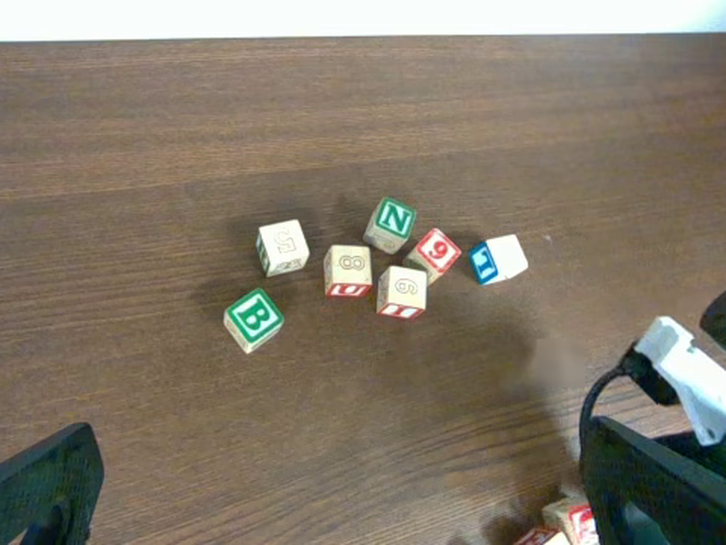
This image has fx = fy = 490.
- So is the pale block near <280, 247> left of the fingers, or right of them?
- Left.
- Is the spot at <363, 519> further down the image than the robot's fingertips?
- Yes.
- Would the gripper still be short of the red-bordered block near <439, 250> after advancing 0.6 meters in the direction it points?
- No.
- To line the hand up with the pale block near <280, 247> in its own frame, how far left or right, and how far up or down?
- Left 0.046 meters, down 0.068 meters.
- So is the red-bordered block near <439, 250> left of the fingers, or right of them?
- Right.
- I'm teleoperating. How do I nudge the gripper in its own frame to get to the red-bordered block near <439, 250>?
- Right 0.076 meters, down 0.083 meters, forward 0.290 meters.
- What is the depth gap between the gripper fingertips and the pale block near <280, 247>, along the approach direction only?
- 0.259 meters.
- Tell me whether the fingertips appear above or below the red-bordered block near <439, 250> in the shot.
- Below.
